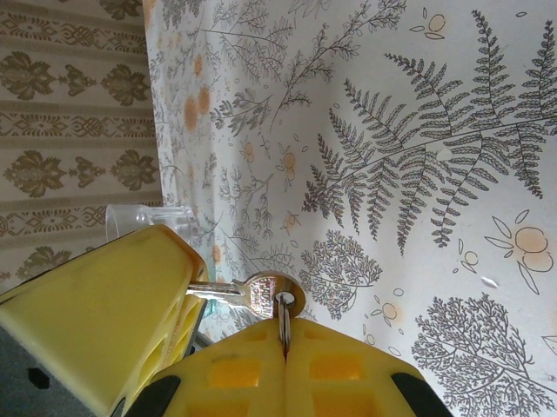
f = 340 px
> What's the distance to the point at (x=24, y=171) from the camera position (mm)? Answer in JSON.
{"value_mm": 484}
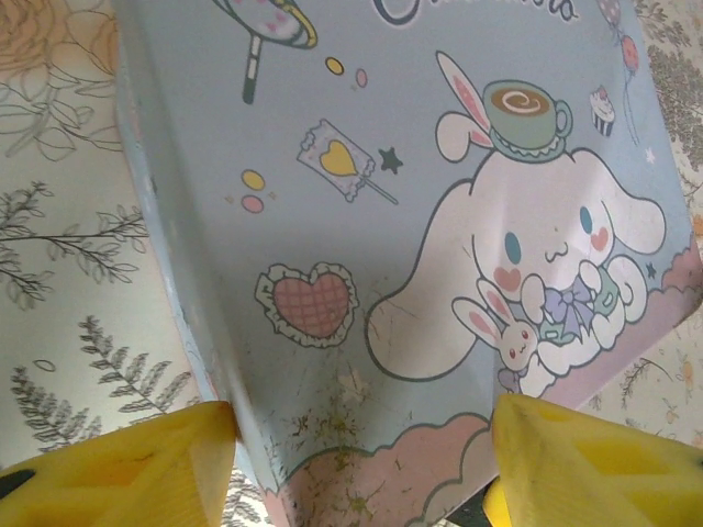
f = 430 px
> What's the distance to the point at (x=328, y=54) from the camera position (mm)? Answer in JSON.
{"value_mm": 98}
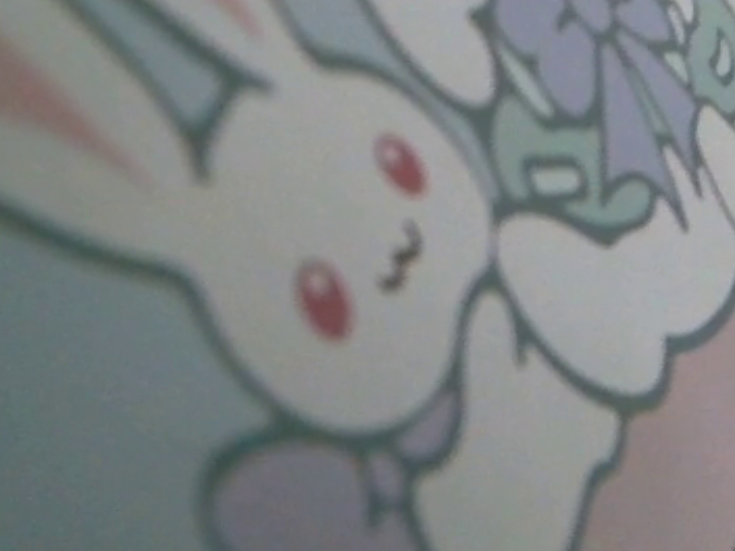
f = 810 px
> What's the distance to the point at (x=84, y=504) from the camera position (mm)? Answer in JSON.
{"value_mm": 41}
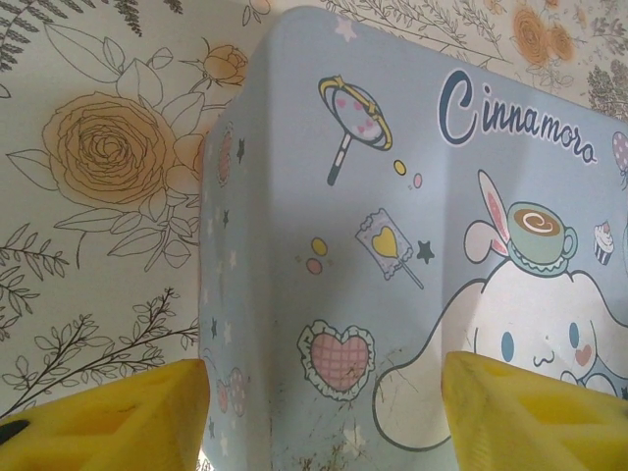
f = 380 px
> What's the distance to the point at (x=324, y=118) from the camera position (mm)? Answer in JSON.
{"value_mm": 83}
